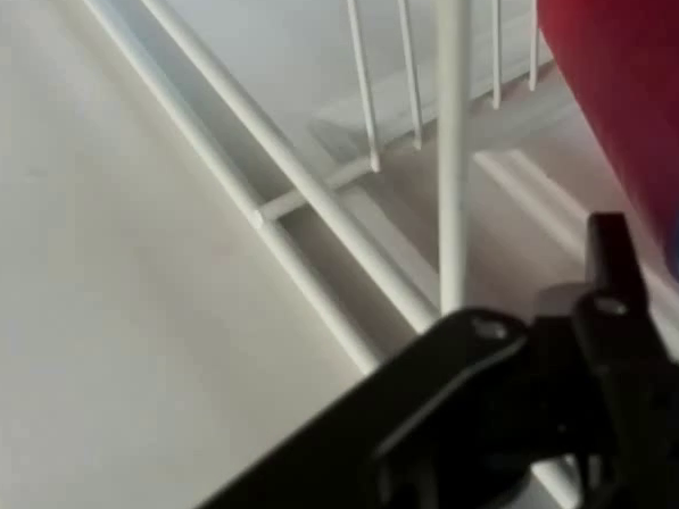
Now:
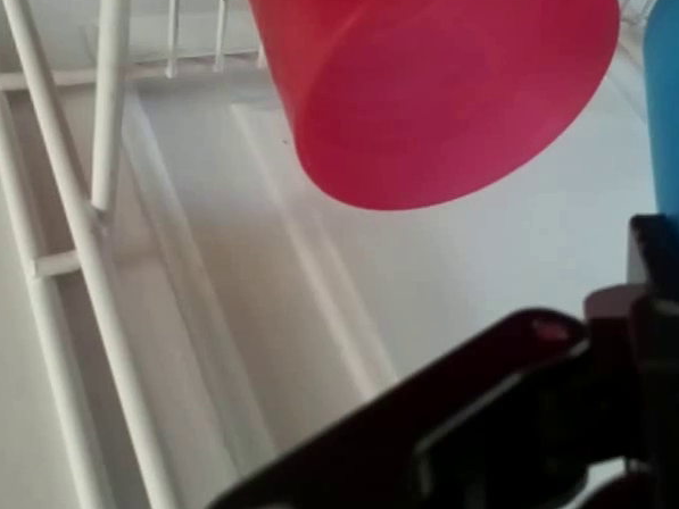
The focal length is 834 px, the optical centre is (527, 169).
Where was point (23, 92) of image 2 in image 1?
[302, 211]
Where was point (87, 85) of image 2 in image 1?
[355, 181]
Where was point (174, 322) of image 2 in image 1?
hidden
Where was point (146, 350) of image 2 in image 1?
hidden
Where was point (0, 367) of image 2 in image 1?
hidden
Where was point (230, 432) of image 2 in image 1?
hidden
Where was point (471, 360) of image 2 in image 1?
on the gripper
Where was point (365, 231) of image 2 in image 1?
hidden
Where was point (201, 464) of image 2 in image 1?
out of view
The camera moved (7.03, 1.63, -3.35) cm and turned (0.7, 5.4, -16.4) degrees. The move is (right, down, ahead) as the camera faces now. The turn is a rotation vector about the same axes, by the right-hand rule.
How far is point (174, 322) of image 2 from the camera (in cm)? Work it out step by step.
Same point in image 1: hidden, so can't triangulate
Estimated depth ≈ 23.2 cm
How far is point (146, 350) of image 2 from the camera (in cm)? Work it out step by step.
Same point in image 1: hidden, so can't triangulate
Estimated depth ≈ 22.3 cm
